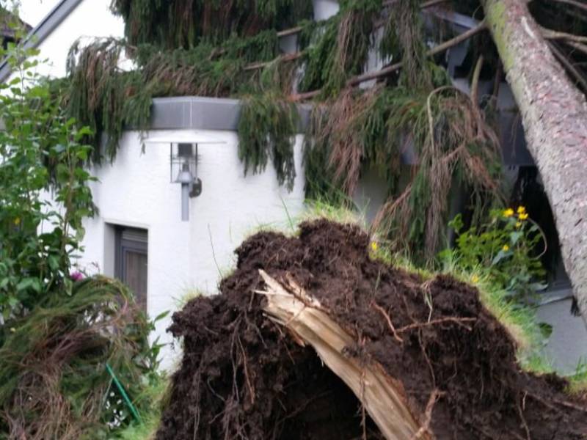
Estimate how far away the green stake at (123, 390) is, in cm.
422.3
